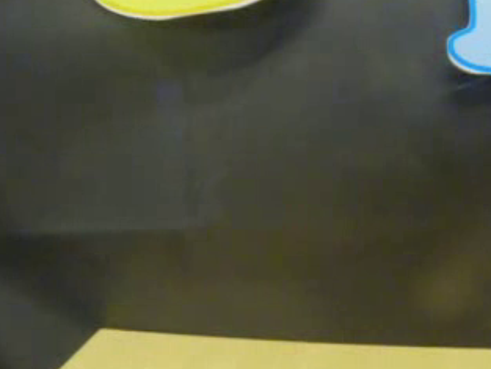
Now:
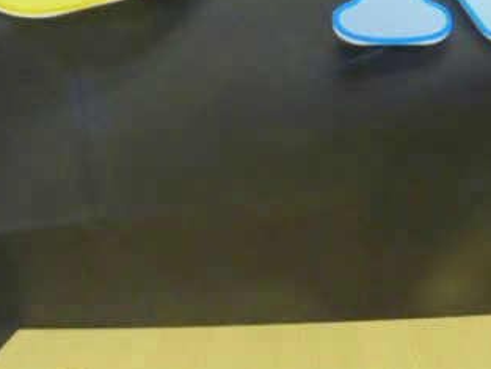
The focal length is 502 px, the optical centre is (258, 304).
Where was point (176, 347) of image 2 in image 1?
[263, 360]
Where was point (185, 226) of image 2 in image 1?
[286, 240]
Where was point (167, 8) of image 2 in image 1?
[277, 20]
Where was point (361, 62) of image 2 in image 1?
[469, 89]
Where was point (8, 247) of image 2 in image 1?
[101, 247]
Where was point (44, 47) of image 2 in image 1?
[151, 50]
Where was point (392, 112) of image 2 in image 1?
out of view
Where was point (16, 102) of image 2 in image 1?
[121, 103]
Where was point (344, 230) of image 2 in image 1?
[443, 255]
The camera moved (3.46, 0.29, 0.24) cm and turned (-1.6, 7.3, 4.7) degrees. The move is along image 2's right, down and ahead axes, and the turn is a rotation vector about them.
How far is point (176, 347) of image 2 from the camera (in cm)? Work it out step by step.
In image 1: (263, 360)
Lens distortion: too large to triangulate
Depth by eye ≈ 60.7 cm
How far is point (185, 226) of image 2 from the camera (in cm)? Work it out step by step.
In image 1: (286, 240)
Lens distortion: too large to triangulate
Depth by eye ≈ 55.8 cm
